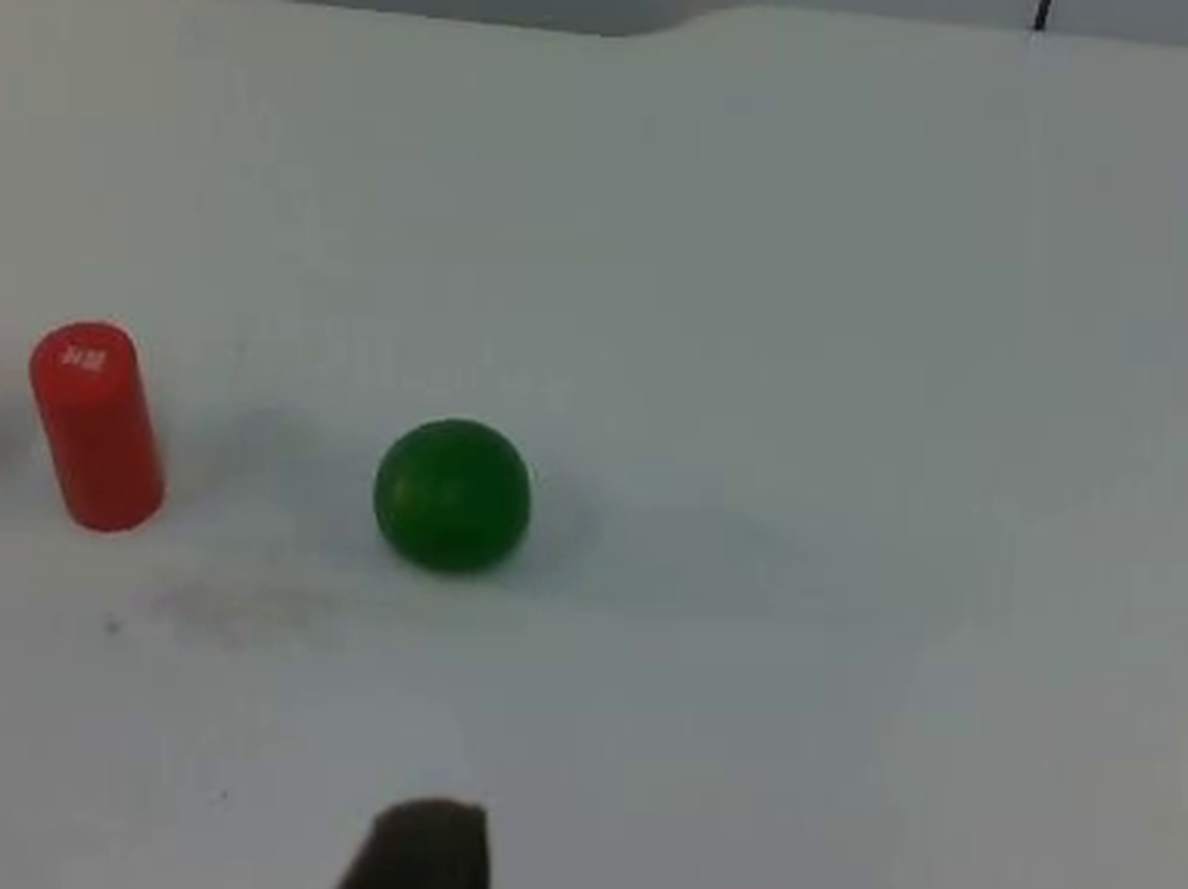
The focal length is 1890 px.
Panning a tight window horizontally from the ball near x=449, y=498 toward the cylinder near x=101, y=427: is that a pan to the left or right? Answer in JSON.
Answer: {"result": "left"}
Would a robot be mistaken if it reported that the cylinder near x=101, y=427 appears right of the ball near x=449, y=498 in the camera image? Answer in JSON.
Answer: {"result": "yes"}
